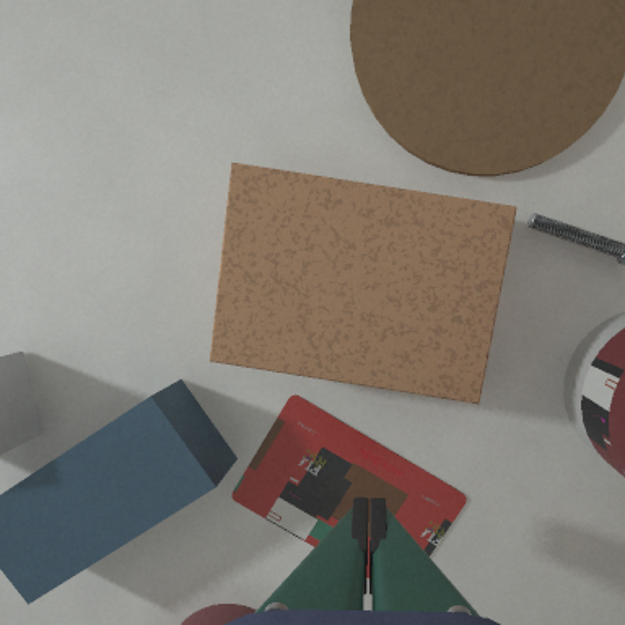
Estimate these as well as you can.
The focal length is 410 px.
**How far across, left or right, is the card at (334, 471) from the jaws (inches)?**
left 0.6 in

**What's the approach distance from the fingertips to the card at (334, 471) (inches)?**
1.2 in

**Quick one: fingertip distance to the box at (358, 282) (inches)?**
3.1 in

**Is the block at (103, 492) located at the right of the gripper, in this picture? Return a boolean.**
false

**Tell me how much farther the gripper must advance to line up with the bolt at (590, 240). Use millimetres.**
25 mm

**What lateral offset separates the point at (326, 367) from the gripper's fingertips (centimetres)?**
left 1.5 cm

